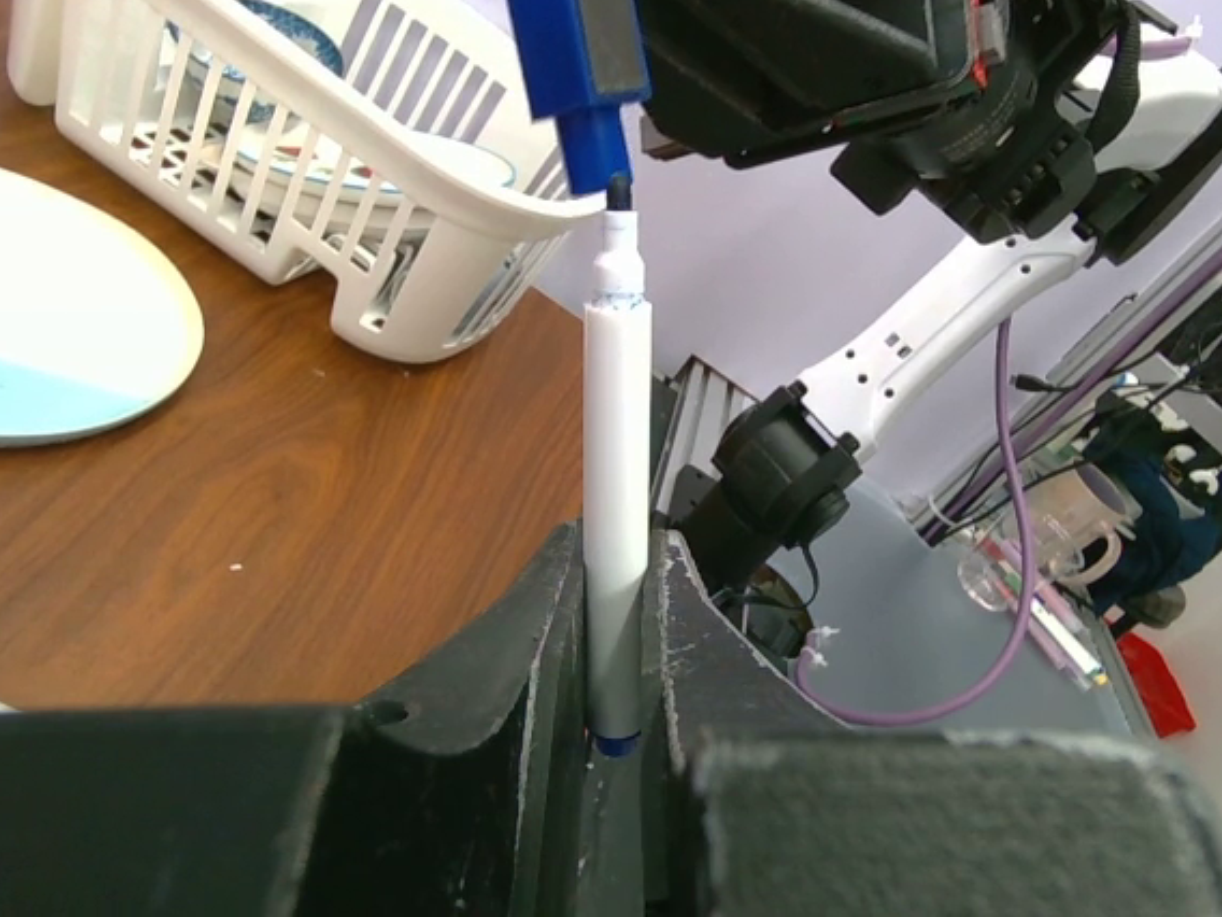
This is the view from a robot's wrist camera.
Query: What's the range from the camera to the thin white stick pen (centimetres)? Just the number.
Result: 10.7
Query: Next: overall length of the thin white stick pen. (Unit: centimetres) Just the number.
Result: 8.1
